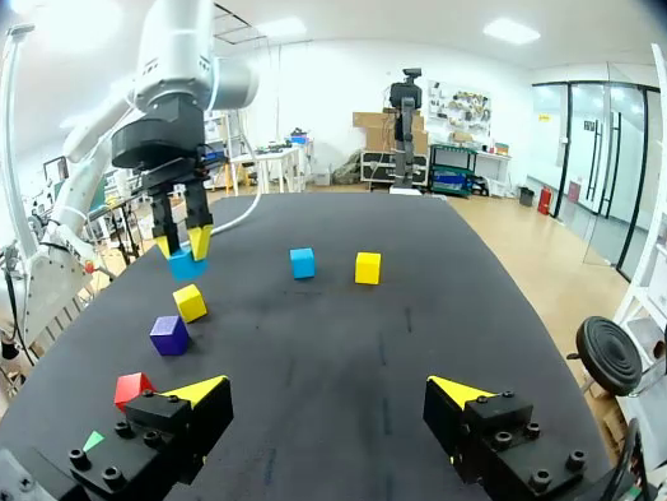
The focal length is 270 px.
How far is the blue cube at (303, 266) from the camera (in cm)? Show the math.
Actual span ≈ 4.1 cm
Endpoints: (301, 249), (305, 279)
Span in pixels = √((305 − 301)² + (279 − 249)²) = 30 px
Distance from the camera = focal length × actual span / span in pixels = 270 × 4.1 / 30 = 36.9 cm
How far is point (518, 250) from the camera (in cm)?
214.2
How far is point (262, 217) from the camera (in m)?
0.572
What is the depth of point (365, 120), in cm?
350.8
